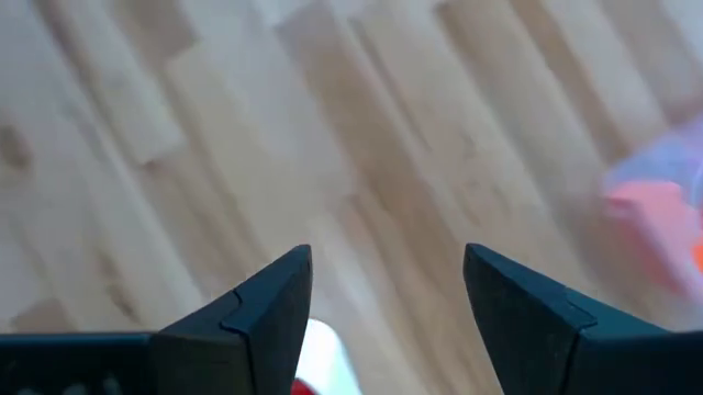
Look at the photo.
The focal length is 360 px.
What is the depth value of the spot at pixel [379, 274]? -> 22.9 cm
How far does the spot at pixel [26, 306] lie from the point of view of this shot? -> 24.4 cm
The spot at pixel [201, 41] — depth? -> 22.9 cm
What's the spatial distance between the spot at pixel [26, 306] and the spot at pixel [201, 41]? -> 21.9 cm
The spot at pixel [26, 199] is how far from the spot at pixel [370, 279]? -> 24.1 cm
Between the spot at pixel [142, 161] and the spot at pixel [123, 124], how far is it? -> 2.8 cm
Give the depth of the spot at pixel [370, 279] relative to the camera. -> 22.9 cm
